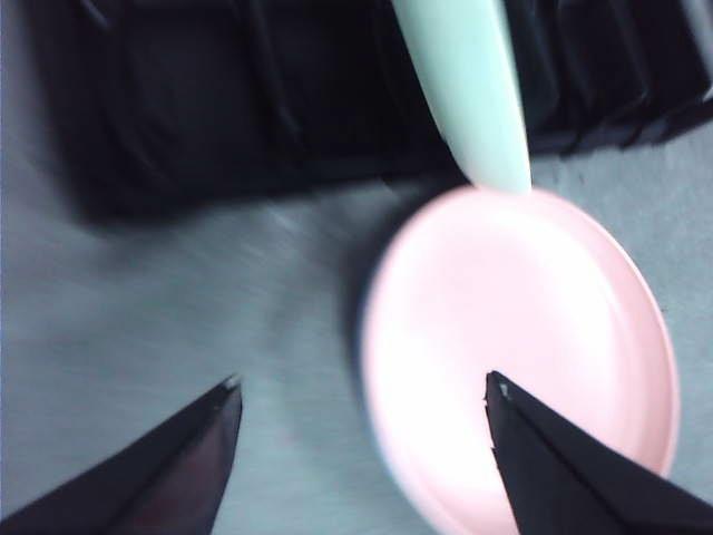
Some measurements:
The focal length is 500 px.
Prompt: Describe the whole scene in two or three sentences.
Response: A pale pink plate lies on a grey surface, next to a black rack-like object with divided sections. A long mint green object slants down from the top and overlaps the plate's edge. Two dark gripper fingers reach in from the bottom of the view.

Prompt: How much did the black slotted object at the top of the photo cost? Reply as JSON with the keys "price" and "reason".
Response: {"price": null, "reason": "The photo can't show what the object cost."}

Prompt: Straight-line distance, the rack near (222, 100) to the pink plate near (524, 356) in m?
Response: 0.227 m

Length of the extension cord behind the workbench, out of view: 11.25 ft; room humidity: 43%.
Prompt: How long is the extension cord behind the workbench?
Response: The extension cord is 11.25 ft long.

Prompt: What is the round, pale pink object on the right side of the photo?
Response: It looks like a plate.

